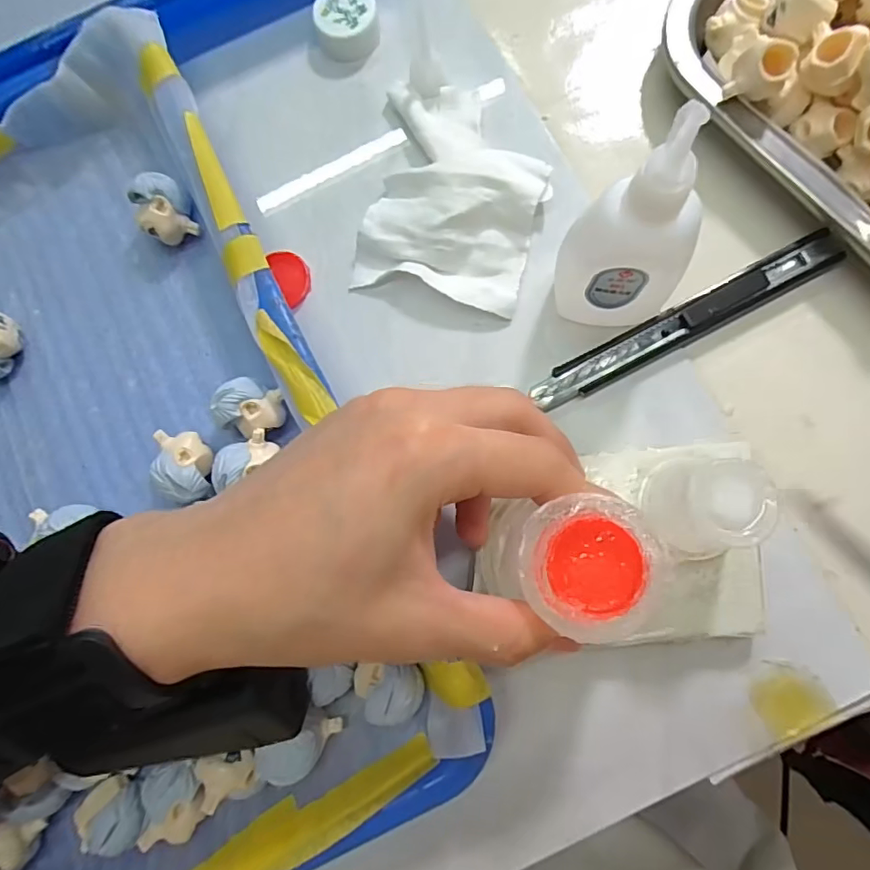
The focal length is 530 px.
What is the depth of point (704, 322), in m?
0.206
